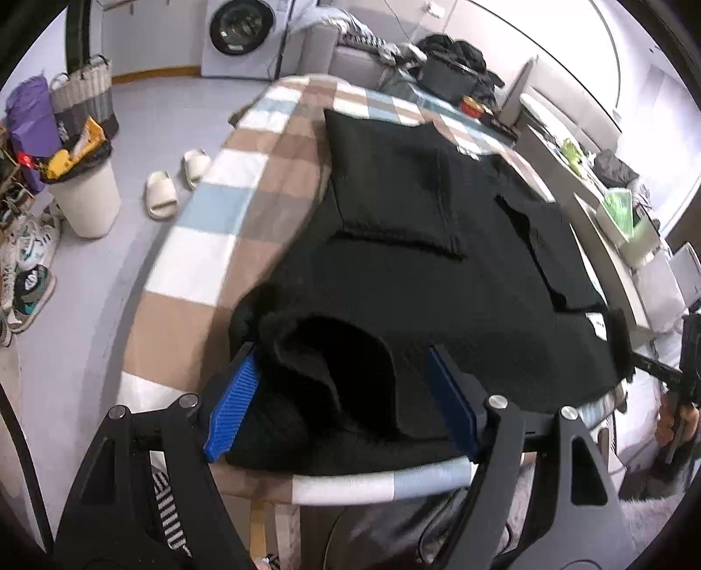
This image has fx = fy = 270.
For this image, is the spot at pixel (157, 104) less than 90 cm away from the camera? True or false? false
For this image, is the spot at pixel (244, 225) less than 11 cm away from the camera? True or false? false
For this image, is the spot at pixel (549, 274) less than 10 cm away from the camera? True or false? false
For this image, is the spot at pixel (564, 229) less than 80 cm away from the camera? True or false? true
